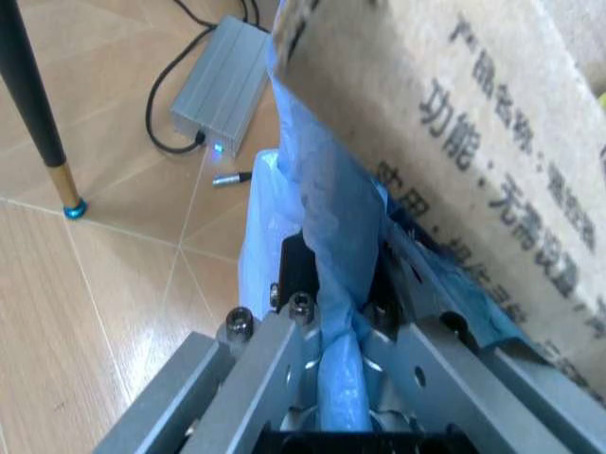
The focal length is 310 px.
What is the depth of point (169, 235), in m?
0.536
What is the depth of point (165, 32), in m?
0.700
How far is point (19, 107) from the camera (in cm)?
35.9
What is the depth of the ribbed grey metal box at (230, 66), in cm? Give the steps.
Physical size ≈ 24.2 cm
Opposite edges: (203, 131), (249, 25)
Size in the image = √((249 - 203)² + (131 - 25)²) = 116 px
Distance = focal length × physical size / size in the image = 310 × 24.2 / 116 = 64.7 cm
